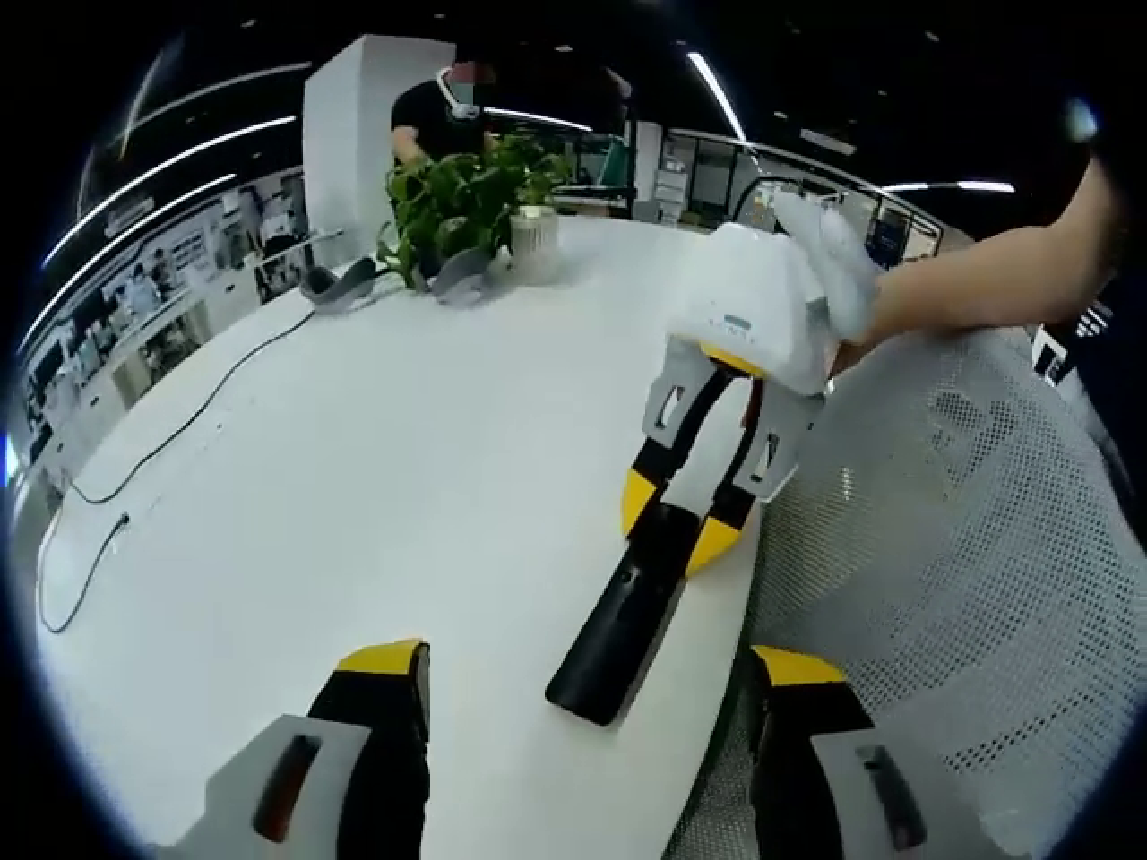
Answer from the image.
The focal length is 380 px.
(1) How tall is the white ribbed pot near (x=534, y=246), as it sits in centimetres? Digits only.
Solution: 13.5
